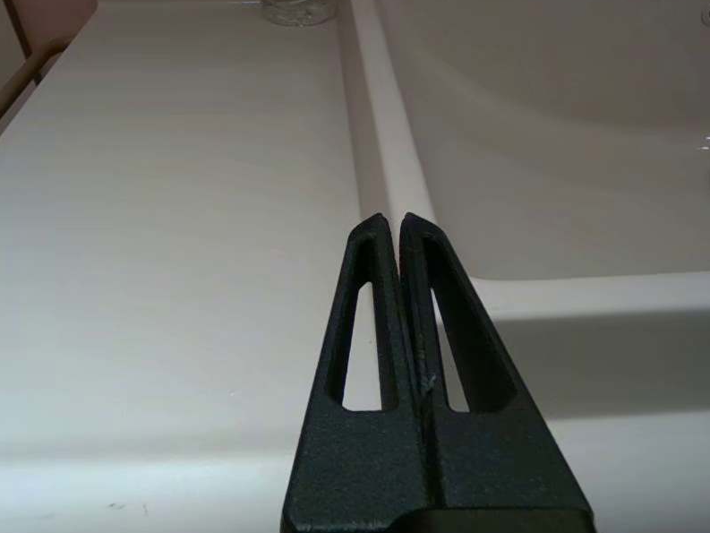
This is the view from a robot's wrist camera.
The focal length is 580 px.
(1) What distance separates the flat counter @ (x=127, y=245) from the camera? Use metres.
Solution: 0.291 metres.
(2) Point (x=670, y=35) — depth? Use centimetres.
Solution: I'd say 44.8 centimetres.
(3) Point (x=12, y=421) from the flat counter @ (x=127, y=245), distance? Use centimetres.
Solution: My estimate is 10.4 centimetres.
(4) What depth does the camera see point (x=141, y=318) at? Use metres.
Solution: I'd say 0.256 metres.
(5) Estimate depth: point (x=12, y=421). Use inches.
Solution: Its depth is about 8.5 inches.
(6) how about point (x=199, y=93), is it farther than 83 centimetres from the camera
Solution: No
